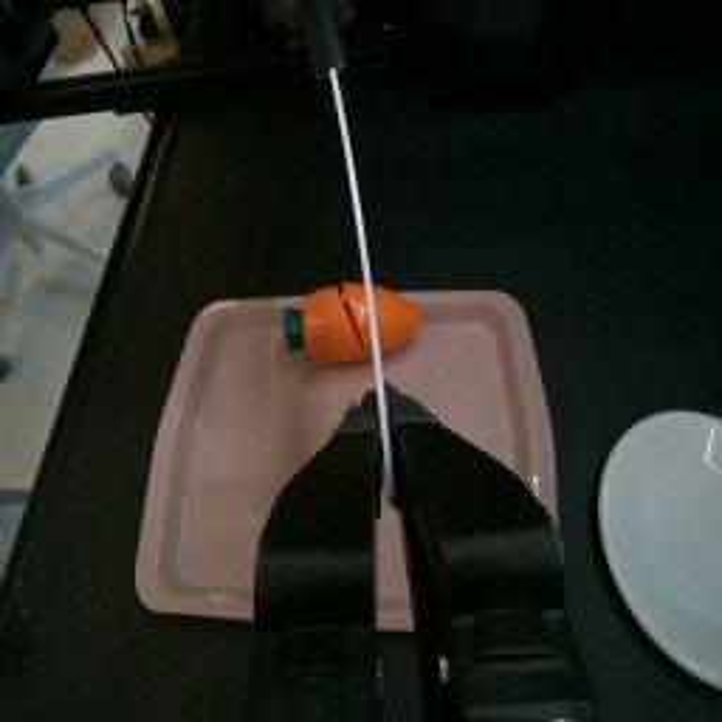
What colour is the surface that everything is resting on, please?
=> Black
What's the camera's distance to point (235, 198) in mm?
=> About 396 mm
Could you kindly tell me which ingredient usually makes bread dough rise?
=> Yeast
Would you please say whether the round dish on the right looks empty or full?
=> The part of it in view looks empty.
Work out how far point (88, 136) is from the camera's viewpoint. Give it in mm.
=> About 1673 mm
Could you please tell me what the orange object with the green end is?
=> It is a toy carrot.
